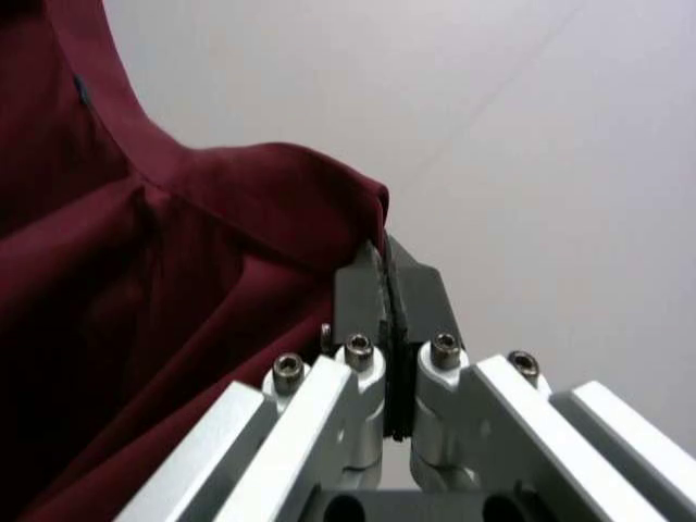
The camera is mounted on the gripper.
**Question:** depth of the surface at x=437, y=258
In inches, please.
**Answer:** 25.9

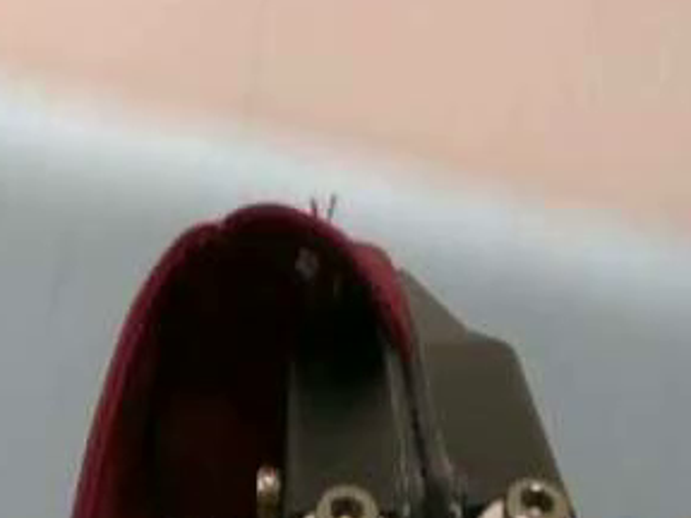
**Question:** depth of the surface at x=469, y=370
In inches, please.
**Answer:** 4.8

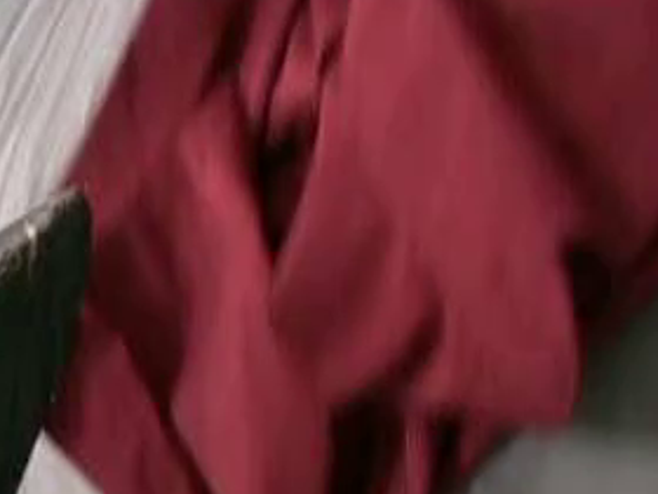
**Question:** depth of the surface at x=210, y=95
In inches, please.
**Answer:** 13.0

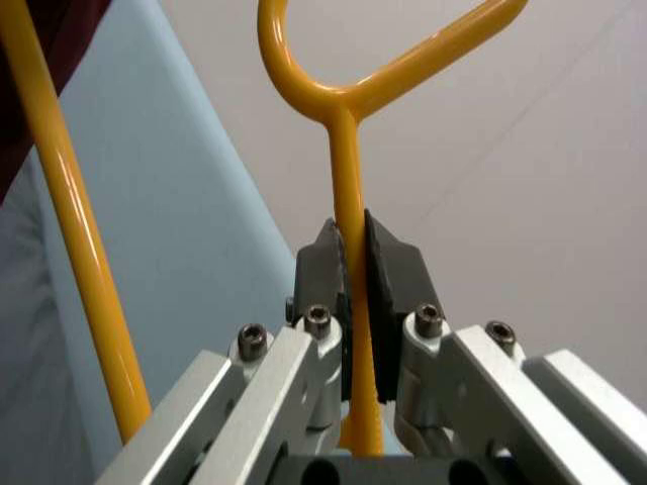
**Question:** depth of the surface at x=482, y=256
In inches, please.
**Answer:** 23.8

